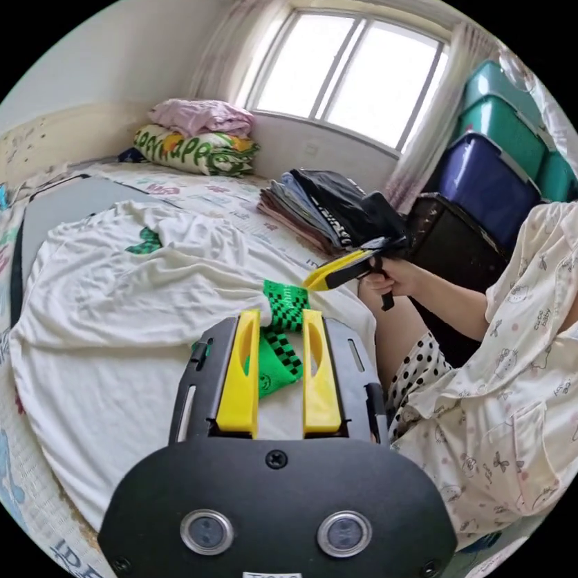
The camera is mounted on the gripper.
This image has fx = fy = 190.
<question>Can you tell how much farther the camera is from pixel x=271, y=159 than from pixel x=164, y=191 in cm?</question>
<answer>The extra depth of pixel x=271, y=159 over pixel x=164, y=191 is 102 cm.</answer>
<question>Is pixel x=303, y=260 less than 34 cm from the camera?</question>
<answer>Nope</answer>
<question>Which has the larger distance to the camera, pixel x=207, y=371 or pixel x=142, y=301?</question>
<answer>In terms of distance to the camera, between pixel x=207, y=371 and pixel x=142, y=301 the larger belongs to pixel x=142, y=301.</answer>
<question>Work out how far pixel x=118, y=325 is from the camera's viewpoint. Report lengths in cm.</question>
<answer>From the viewpoint of this photo, pixel x=118, y=325 is 27 cm away.</answer>
